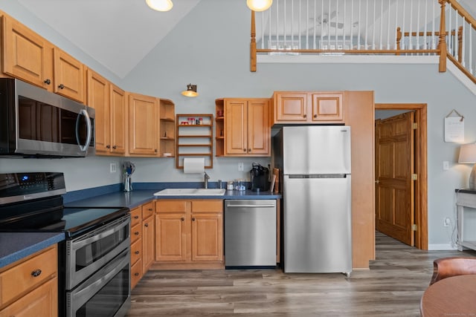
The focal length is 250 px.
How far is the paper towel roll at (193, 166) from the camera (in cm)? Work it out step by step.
Endpoints: (183, 165), (204, 165)
Actual size: about 29.5 cm
Size in pixels = 204 - 183 = 21 px
Distance from the camera = focal length * actual size / size in pixels = 250 * 29.5 / 21 = 351.2 cm
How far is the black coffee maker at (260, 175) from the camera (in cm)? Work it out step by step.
Endpoints: (259, 164), (260, 191)
Actual size: about 36.5 cm
Size in pixels = sqrt((260 - 259)^2 + (191 - 164)^2) = 27 px
Distance from the camera = focal length * actual size / size in pixels = 250 * 36.5 / 27 = 338.0 cm
